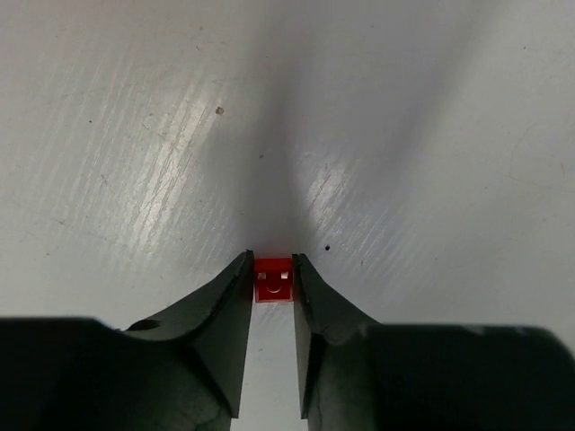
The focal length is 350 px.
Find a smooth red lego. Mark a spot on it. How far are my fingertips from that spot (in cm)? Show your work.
Where the fingertips would meet: pixel (272, 259), depth ≈ 14.9 cm
Smooth red lego: pixel (274, 273), depth ≈ 14.9 cm
Forward = object depth - fingertip depth = 14.9 - 14.9 = 0.0 cm
Right of the fingertips ≈ 0.1 cm
Down from the fingertips ≈ 0.6 cm
Total distance = sqrt(forward^2 + right^2 + down^2) = sqrt(0.0^2 + 0.1^2 + 0.6^2) = 0.6 cm
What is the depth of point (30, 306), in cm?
15.3
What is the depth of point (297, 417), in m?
0.19
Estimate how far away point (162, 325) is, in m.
0.07
